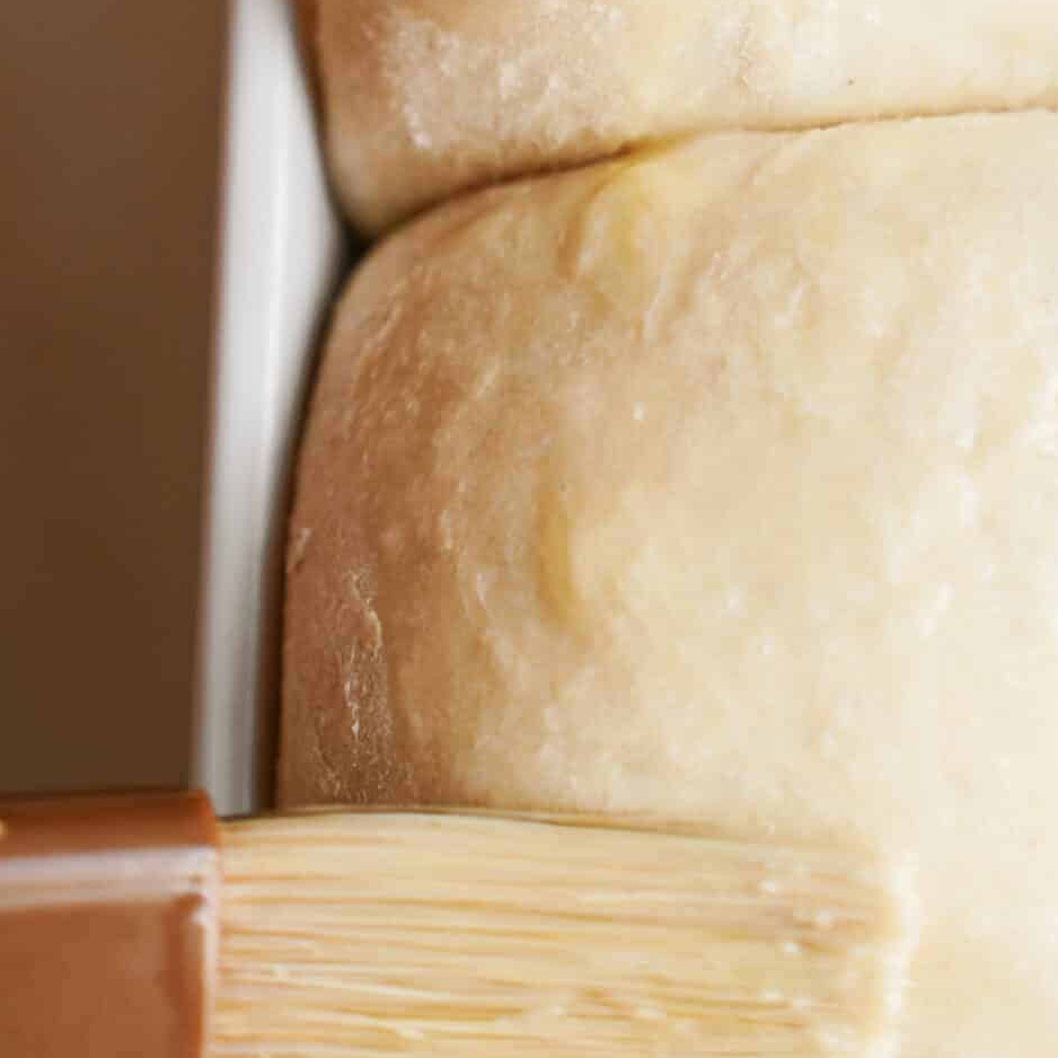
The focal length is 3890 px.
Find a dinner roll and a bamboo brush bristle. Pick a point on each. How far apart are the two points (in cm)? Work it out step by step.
Dinner roll: at (818, 545), depth ~ 28.5 cm
Bamboo brush bristle: at (558, 969), depth ~ 27.9 cm
Difference in the image plane ~ 3.5 cm
Depth difference = 28.5 - 27.9 = 0.6 cm
Total distance = sqrt(difference in the image plane**2 + depth difference**2) = sqrt(3.5**2 + 0.6**2) = 3.6 cm
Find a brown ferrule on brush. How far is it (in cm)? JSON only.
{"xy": [31, 969], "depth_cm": 26.8}
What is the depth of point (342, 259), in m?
0.333
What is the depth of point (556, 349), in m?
0.297
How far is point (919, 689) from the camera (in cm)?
28.2
